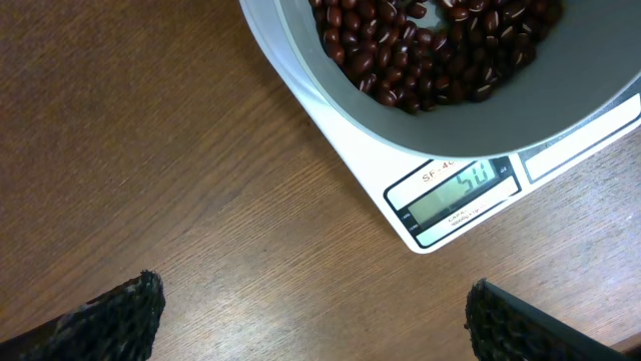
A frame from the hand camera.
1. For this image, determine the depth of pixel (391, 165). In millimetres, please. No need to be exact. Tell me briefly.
I'd estimate 170 mm.
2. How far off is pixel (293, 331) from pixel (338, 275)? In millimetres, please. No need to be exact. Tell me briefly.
I get 60 mm.
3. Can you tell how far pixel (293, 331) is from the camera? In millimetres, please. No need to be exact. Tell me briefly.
It's roughly 244 mm from the lens.
